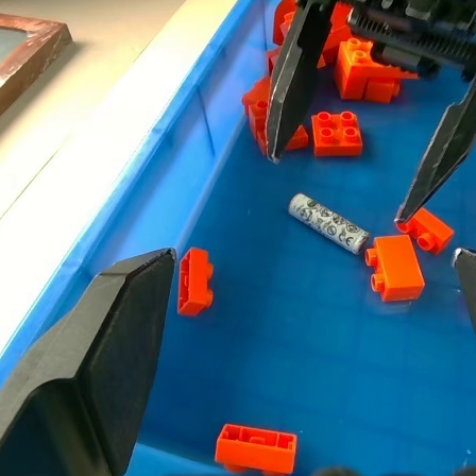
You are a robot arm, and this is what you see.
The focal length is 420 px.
Does the orange toy brick near <398, 281> appear to the left or to the right of the battery in the frame? -> right
Is the measured width of the orange toy brick near <398, 281> above 1 centimeter? -> Yep.
